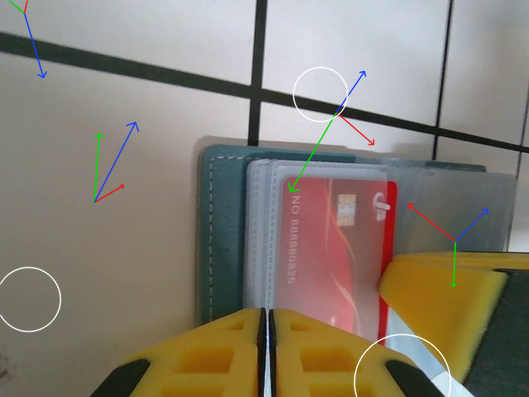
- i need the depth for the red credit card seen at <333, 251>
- Approximately 110 millimeters
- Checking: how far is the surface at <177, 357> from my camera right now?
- Approximately 66 millimeters
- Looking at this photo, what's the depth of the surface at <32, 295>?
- Approximately 73 millimeters
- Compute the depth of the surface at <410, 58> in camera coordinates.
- Approximately 137 millimeters
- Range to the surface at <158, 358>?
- Approximately 64 millimeters
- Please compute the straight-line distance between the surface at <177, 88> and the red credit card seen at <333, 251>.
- Approximately 68 millimeters
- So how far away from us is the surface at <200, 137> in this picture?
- Approximately 91 millimeters
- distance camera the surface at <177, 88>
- Approximately 86 millimeters
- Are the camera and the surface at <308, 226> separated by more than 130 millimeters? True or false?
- False
